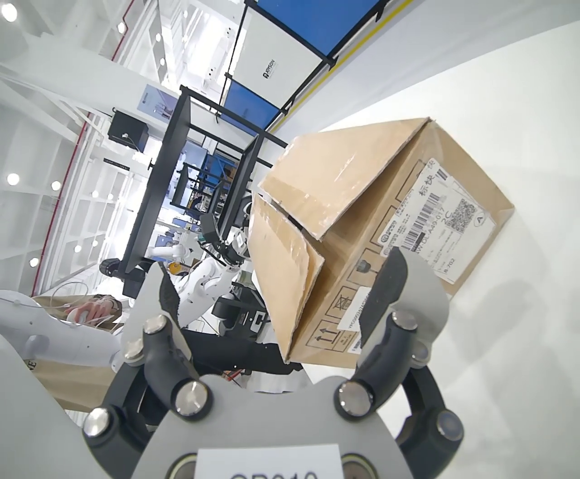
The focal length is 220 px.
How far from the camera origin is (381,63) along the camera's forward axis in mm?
1661

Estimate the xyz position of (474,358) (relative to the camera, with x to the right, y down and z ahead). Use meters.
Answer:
(0.191, 0.115, 0.211)

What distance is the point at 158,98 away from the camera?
3229 mm

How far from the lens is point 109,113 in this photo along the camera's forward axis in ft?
10.436

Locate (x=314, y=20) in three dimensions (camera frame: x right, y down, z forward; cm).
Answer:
(32.0, -226.0, 209.1)

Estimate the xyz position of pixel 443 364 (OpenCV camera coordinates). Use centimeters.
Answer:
(17.5, 13.3, 23.4)

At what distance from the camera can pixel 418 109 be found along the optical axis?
37.7 centimetres

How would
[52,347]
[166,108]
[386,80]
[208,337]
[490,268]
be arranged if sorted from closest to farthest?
[490,268]
[52,347]
[208,337]
[386,80]
[166,108]

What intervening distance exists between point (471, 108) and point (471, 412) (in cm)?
36.8

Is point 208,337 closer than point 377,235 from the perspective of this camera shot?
No

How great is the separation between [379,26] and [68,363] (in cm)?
297.1

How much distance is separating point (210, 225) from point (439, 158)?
42.9 centimetres

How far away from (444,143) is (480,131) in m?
0.160

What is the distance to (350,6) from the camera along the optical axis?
1845 millimetres

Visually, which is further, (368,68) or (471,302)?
(368,68)

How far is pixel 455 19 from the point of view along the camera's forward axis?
3.652 ft

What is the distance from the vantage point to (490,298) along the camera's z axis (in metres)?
0.212

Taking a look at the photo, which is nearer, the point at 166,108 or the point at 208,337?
the point at 208,337

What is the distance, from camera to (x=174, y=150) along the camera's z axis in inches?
38.47

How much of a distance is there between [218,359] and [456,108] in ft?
3.381

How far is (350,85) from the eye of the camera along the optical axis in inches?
78.92

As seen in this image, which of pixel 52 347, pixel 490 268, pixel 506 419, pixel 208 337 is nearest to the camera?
pixel 506 419

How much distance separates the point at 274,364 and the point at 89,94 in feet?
14.468
